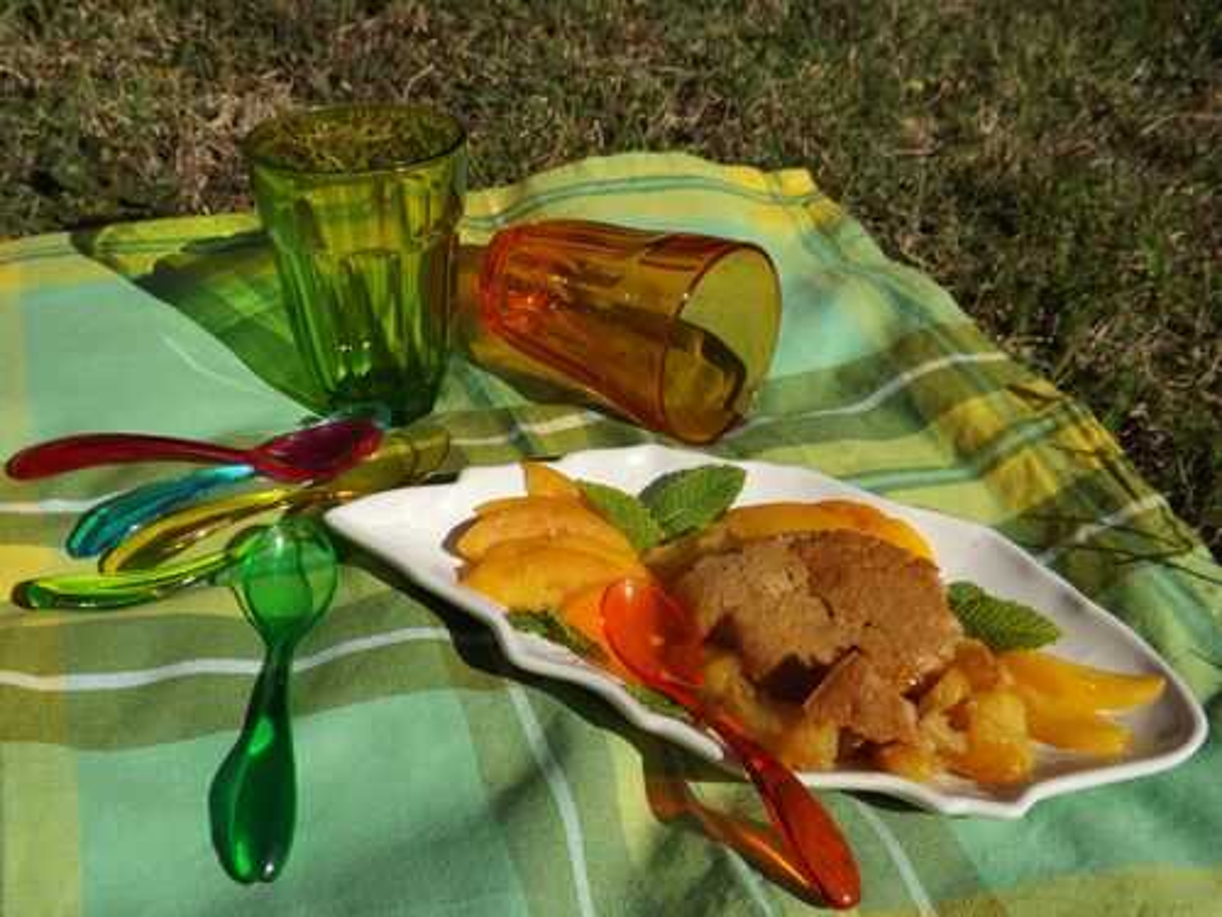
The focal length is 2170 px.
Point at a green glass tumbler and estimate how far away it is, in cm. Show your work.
Location: (365, 245)
Opposite edges: (345, 106), (392, 421)
Apparent size = √((392 - 345)² + (421 - 106)²) = 318 px
True size ≈ 11.7 cm
Distance from the camera = focal length · true size / apparent size = 2170 · 11.7 / 318 = 79.8 cm
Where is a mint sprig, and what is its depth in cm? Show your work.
Location: (1000, 619)
Opposite edges: (947, 597), (1054, 641)
Apparent size = √((1054 - 947)² + (641 - 597)²) = 116 px
True size ≈ 3.6 cm
Distance from the camera = focal length · true size / apparent size = 2170 · 3.6 / 116 = 67.3 cm
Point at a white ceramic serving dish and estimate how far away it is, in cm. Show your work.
Location: (951, 541)
Opposite edges: (336, 512), (1201, 717)
Apparent size = √((1201 - 336)² + (717 - 512)²) = 889 px
True size ≈ 28.6 cm
Distance from the camera = focal length · true size / apparent size = 2170 · 28.6 / 889 = 69.8 cm
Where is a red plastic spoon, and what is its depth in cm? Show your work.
Location: (678, 678)
Opposite edges: (612, 585), (859, 898)
Apparent size = √((859 - 612)² + (898 - 585)²) = 399 px
True size ≈ 12.1 cm
Distance from the camera = focal length · true size / apparent size = 2170 · 12.1 / 399 = 65.8 cm
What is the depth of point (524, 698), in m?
0.679
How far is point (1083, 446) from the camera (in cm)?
83.7
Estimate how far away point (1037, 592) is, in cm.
70.2
